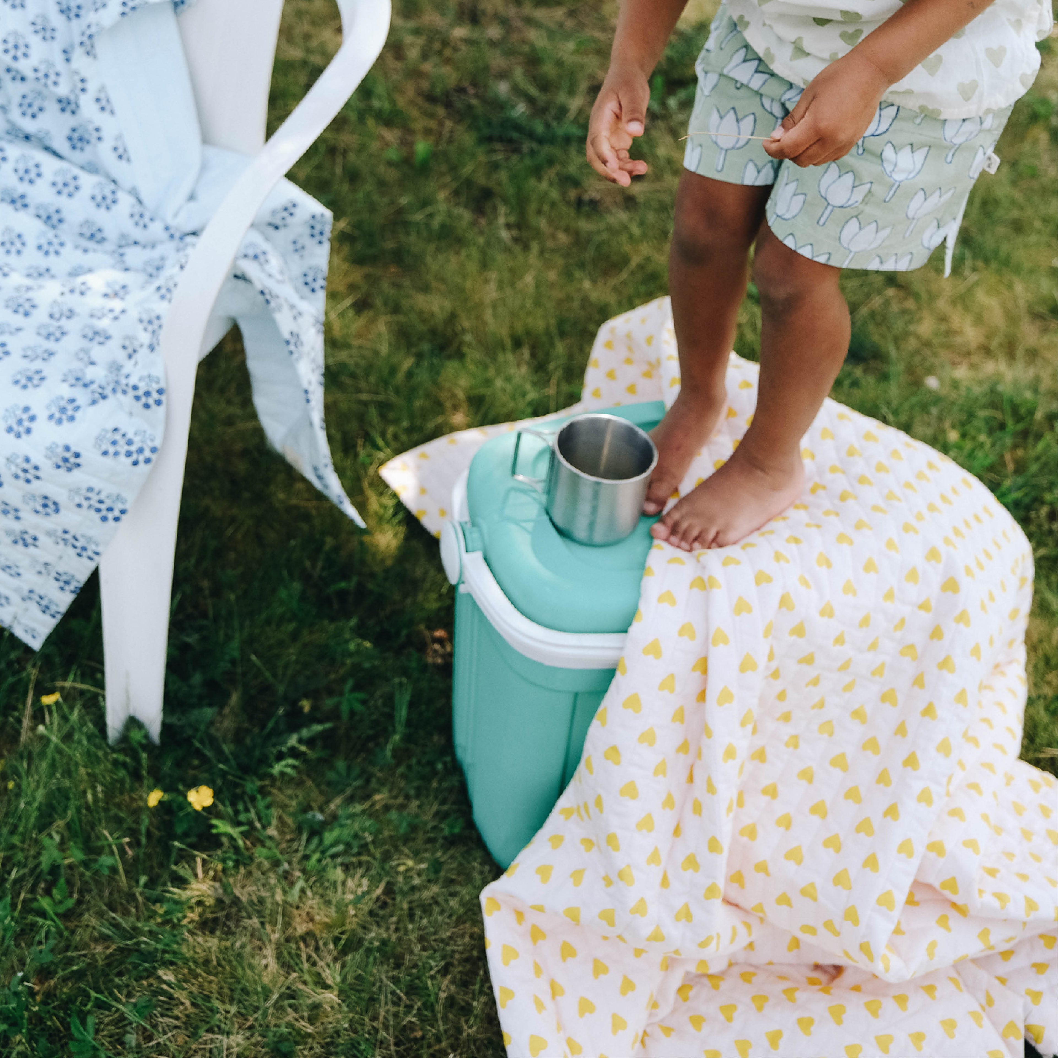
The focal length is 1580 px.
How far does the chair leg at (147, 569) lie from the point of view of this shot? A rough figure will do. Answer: around 51 in
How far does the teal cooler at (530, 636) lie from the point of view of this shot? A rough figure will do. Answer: around 47 in
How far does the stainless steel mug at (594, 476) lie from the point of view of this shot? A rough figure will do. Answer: around 50 in
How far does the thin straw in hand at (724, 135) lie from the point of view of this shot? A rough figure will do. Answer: around 49 in
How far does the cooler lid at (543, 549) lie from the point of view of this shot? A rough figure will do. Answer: around 49 in
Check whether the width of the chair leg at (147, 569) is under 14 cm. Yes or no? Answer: yes
